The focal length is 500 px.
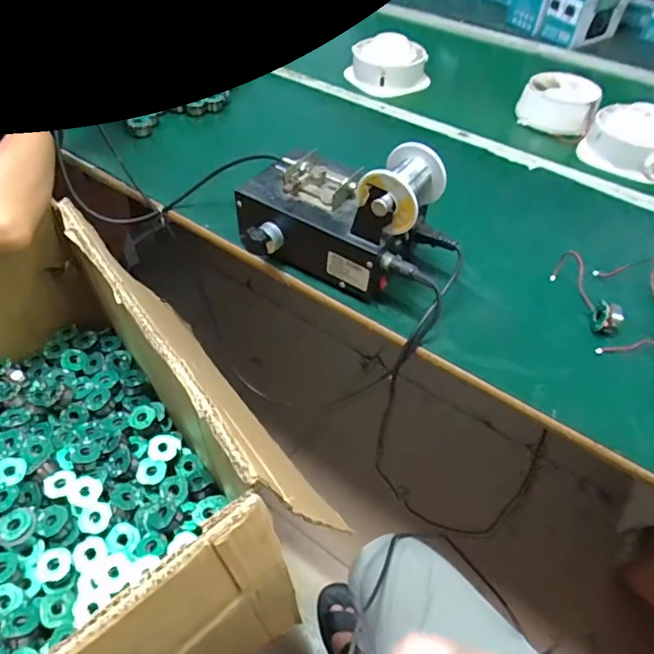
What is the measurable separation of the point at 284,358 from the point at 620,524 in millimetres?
906

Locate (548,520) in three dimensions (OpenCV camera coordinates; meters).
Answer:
(0.532, 0.464, 1.213)

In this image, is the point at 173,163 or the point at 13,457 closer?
the point at 13,457

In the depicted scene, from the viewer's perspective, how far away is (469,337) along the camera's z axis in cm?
52.7

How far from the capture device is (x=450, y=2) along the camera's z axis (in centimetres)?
124.6

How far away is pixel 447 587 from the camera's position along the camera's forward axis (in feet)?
1.845

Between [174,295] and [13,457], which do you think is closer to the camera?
[13,457]

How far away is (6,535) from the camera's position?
518mm

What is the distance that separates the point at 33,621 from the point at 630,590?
1.191m

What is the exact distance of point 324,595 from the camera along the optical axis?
3.352 ft

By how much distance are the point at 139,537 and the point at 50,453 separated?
153 mm

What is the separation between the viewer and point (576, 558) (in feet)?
3.902

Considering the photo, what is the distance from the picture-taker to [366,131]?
32.31 inches

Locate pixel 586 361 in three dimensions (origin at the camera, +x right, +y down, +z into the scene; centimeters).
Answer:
(26.6, 3.5, 51.6)

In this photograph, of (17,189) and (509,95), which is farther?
(509,95)

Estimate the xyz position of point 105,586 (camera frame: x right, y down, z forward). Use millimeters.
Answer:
(-210, 246, 478)

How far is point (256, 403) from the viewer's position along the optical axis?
1485mm

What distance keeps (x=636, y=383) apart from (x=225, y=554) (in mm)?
406

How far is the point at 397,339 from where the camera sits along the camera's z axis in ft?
1.705

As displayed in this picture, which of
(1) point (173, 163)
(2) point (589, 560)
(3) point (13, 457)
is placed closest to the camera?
(3) point (13, 457)

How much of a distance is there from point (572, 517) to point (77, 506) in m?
1.077

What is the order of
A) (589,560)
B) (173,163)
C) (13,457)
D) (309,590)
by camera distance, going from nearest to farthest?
(13,457), (173,163), (309,590), (589,560)

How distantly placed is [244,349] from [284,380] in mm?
146
